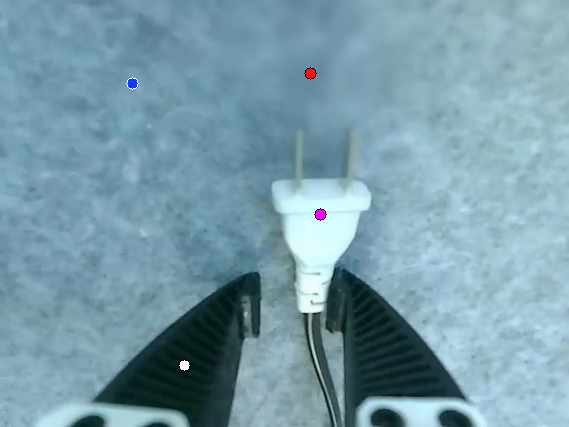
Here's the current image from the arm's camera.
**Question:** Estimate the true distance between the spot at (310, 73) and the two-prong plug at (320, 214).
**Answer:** 3.3 centimetres

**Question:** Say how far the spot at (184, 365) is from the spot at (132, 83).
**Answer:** 6.6 centimetres

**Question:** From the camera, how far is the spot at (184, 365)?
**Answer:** 8.9 centimetres

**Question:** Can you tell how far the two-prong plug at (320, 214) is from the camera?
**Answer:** 9.4 centimetres

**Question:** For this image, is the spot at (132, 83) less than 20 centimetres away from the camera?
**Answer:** Yes

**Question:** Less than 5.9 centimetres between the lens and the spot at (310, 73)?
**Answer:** No

